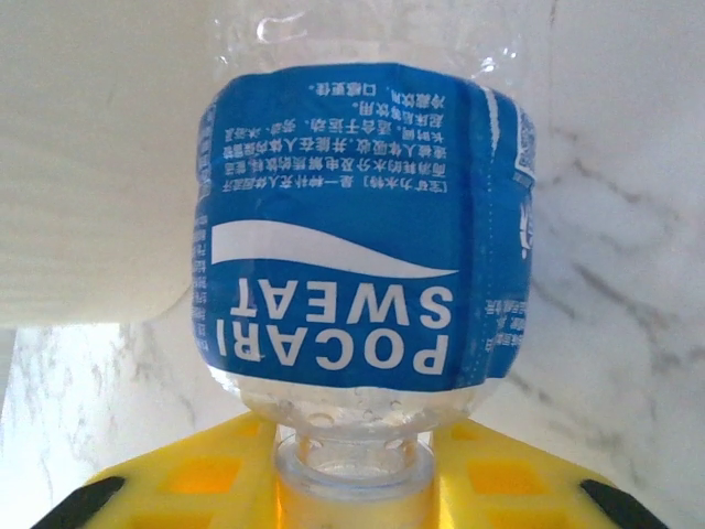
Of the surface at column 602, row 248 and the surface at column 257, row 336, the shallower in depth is the surface at column 257, row 336.
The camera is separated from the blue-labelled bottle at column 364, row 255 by 59 millimeters.
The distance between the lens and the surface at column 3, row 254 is 151 millimeters.
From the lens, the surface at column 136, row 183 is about 163 millimeters away.
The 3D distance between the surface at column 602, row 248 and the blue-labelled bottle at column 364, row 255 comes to 61 millimeters.
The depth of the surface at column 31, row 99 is 132 millimeters.
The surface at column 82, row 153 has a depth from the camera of 147 millimeters.
